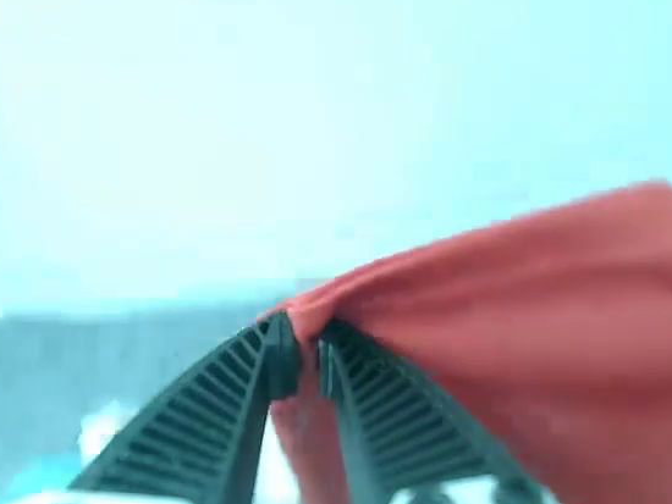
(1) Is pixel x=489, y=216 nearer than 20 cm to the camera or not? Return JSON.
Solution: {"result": false}
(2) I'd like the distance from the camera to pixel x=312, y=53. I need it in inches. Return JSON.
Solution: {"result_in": 16.8}
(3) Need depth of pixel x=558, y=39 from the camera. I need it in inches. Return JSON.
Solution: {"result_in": 16.4}
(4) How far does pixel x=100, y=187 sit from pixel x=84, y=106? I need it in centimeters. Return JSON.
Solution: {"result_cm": 8.1}
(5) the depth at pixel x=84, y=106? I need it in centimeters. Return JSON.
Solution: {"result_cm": 46.8}
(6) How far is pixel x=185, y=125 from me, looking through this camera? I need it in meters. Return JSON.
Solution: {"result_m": 0.472}
